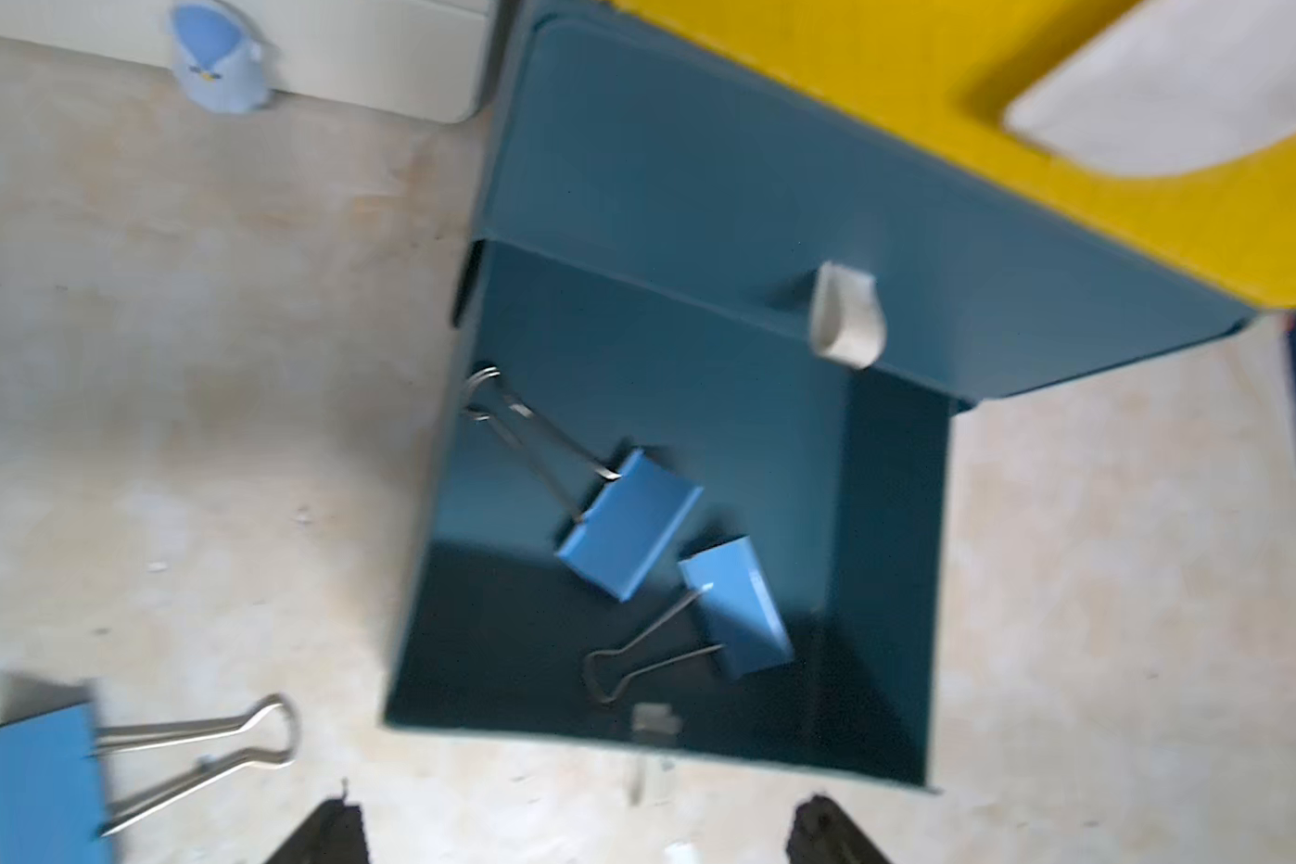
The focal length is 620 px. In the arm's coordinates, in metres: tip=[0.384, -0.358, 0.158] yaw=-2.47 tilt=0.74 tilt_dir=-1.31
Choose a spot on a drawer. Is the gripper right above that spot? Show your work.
Drawer: pixel (675, 176)
Spot straight below the gripper: (456, 700)
Gap right in the picture ≈ 0.026 m
Gap up in the picture ≈ 0.120 m
Picture right, in the arm's axes = (cos(yaw), sin(yaw)) = (cos(-2.47), sin(-2.47)) = (-0.783, -0.622)
Picture up, in the arm's axes = (-sin(yaw), cos(yaw)) = (0.622, -0.783)
Move = gap right · picture right + gap up · picture up = 0.026 · (-0.783, -0.622) + 0.120 · (0.622, -0.783) = (0.054, -0.110) m
Goal = tip + move = (0.384, -0.358) + (0.054, -0.110) = (0.438, -0.468) m
Distance to move = √(0.054² + (-0.110)²) = 0.123 m
Lined up (within 0.02 m)? 0.123 ≥ 0.02, so no
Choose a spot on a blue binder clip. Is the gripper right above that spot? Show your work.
Blue binder clip: pixel (724, 581)
Spot straight below the gripper: (456, 700)
Gap right in the picture ≈ 0.107 m
Gap up in the picture ≈ 0.040 m
Picture right, in the arm's axes = (cos(yaw), sin(yaw)) = (cos(-2.47), sin(-2.47)) = (-0.783, -0.622)
Picture up, in the arm's axes = (-sin(yaw), cos(yaw)) = (0.622, -0.783)
Move = gap right · picture right + gap up · picture up = 0.107 · (-0.783, -0.622) + 0.040 · (0.622, -0.783) = (-0.059, -0.098) m
Goal = tip + move = (0.384, -0.358) + (-0.059, -0.098) = (0.325, -0.456) m
Distance to move = √((-0.059)² + (-0.098)²) = 0.114 m
Lined up (within 0.02 m)? 0.114 ≥ 0.02, so no
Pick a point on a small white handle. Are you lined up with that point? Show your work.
Small white handle: pixel (848, 330)
Spot straight below the gripper: (456, 700)
Gap right in the picture ≈ 0.074 m
Gap up in the picture ≈ 0.093 m
Picture right, in the arm's axes = (cos(yaw), sin(yaw)) = (cos(-2.47), sin(-2.47)) = (-0.783, -0.622)
Picture up, in the arm's axes = (-sin(yaw), cos(yaw)) = (0.622, -0.783)
Move = gap right · picture right + gap up · picture up = 0.074 · (-0.783, -0.622) + 0.093 · (0.622, -0.783) = (0.000, -0.119) m
Goal = tip + move = (0.384, -0.358) + (0.000, -0.119) = (0.384, -0.477) m
Distance to move = √(0.000² + (-0.119)²) = 0.119 m
Lined up (within 0.02 m)? 0.119 ≥ 0.02, so no
